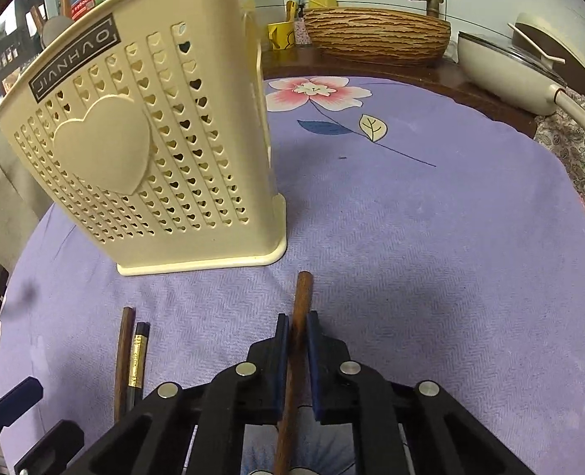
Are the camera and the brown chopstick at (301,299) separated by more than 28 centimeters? no
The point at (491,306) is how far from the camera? 11.2 centimeters
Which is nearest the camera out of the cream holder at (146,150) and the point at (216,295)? the cream holder at (146,150)
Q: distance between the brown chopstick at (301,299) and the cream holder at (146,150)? 10.4 centimeters
